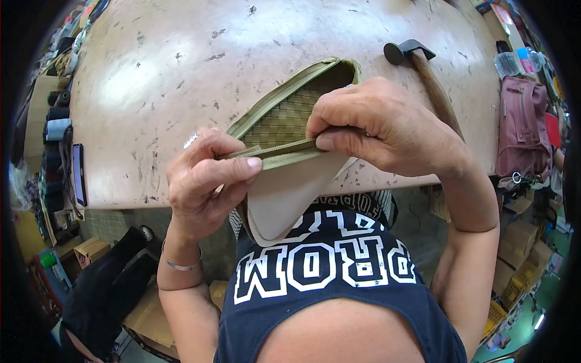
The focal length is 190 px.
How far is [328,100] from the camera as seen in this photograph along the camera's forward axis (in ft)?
0.335

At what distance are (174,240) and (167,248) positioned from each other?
1.43 inches

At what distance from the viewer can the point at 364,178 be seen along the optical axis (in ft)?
0.761

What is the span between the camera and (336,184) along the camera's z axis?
9.20 inches

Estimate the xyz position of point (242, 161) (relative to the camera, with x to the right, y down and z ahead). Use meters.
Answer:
(-0.034, -0.014, 0.118)

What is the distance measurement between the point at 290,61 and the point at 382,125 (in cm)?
17.8

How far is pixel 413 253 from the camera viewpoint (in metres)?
1.119

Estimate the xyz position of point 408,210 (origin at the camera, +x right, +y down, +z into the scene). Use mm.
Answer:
(735, 170, 1033)

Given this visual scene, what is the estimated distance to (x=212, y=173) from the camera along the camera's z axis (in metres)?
0.098

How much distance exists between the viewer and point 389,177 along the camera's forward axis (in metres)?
0.231

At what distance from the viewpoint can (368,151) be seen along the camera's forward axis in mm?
109

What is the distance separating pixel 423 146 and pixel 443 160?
0.021 metres

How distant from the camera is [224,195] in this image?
0.423 feet

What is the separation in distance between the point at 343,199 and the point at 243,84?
0.778ft

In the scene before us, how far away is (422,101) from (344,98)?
0.683 ft

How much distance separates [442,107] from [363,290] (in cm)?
26.3

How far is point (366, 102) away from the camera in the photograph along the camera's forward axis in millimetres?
88

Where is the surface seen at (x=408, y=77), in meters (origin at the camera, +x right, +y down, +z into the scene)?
(0.168, -0.156, 0.201)
